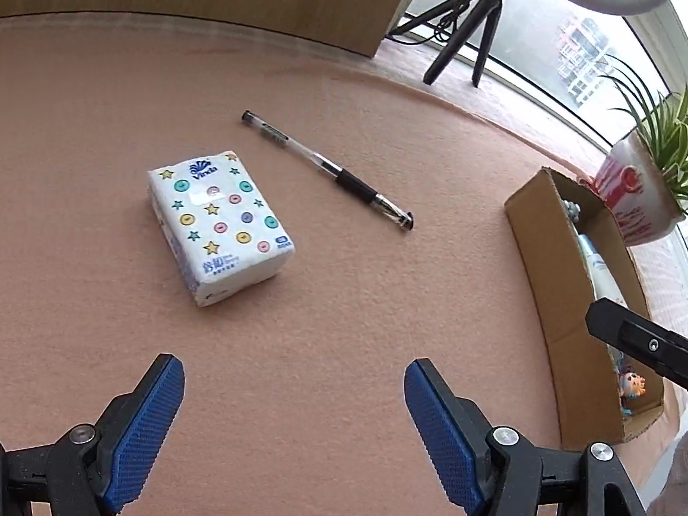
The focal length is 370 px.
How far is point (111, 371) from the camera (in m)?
0.151
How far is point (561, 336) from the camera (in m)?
0.240
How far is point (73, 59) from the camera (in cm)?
23.3
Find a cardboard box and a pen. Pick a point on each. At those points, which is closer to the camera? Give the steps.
Cardboard box: at (584, 374), depth ~ 21.0 cm
Pen: at (353, 184), depth ~ 24.8 cm
Depths: 21.0 < 24.8
Closer: cardboard box
